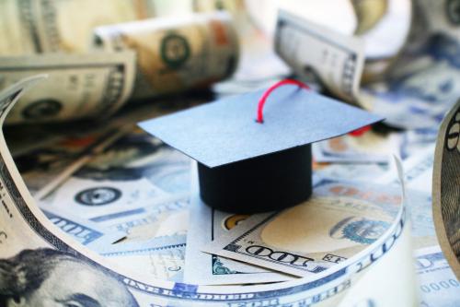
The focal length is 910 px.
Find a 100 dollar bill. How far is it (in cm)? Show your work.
Position in the image: (314, 230)
Edge pixels: (205, 250), (398, 204)
Size in the image = √((398 − 205)² + (250 − 204)²) = 198 px
Actual size ≈ 6.1 cm
Depth = focal length × actual size ÷ size in the image = 910 × 6.1 ÷ 198 = 28.0 cm
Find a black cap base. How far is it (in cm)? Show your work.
Position in the image: (258, 182)
Edge pixels: (200, 193), (311, 172)
Size in the image = √((311 − 200)² + (193 − 172)²) = 113 px
Actual size ≈ 3.6 cm
Depth = focal length × actual size ÷ size in the image = 910 × 3.6 ÷ 113 = 29.0 cm
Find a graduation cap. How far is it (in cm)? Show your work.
Position in the image: (257, 143)
Edge pixels: (148, 132), (382, 119)
Size in the image = √((382 − 148)² + (132 − 119)²) = 234 px
Actual size ≈ 7.5 cm
Depth = focal length × actual size ÷ size in the image = 910 × 7.5 ÷ 234 = 29.2 cm
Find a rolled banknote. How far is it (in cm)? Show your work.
Position in the image: (175, 51)
Edge pixels: (96, 45), (237, 51)
Size in the image = √((237 − 96)² + (51 − 45)²) = 141 px
Actual size ≈ 6.2 cm
Depth = focal length × actual size ÷ size in the image = 910 × 6.2 ÷ 141 = 40.0 cm
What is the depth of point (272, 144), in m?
0.281
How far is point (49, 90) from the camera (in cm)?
35.1
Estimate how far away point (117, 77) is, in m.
0.368
